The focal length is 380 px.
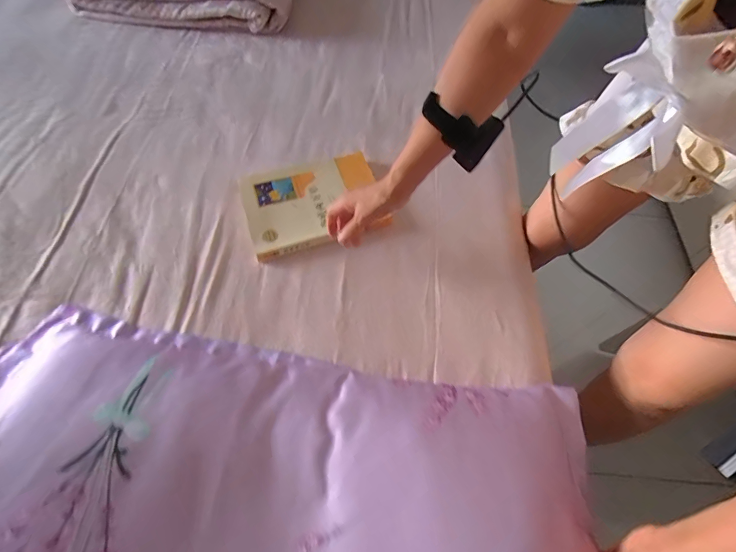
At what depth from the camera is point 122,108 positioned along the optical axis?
765 millimetres

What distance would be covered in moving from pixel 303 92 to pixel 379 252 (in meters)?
0.44

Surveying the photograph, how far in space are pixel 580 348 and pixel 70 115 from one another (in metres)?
1.39

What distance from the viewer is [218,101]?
860 mm

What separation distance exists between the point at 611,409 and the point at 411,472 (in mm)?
451

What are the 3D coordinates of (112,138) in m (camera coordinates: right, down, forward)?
(-0.509, -0.274, 0.748)

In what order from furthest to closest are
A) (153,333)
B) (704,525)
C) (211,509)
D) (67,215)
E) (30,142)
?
(30,142), (67,215), (153,333), (211,509), (704,525)

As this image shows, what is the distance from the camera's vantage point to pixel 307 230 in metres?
0.63

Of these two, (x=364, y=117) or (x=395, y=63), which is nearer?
(x=364, y=117)

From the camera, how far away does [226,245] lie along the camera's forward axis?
622mm

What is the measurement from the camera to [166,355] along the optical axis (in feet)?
1.57

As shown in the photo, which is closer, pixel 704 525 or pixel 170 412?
pixel 704 525

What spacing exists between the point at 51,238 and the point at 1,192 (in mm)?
134

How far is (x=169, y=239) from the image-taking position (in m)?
0.62

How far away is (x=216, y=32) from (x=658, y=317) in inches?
41.94

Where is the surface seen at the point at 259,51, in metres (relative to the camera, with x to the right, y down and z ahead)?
(-0.251, -0.524, 0.876)

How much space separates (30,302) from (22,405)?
25.3 cm

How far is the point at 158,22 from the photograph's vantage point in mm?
874

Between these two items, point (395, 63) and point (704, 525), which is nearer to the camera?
point (704, 525)

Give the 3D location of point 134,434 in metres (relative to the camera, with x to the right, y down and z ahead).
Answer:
(-0.241, 0.164, 0.389)

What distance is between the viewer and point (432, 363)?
0.53 metres

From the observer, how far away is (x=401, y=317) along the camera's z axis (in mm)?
573

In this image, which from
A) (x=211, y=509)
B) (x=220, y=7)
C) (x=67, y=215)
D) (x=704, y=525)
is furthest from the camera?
(x=220, y=7)
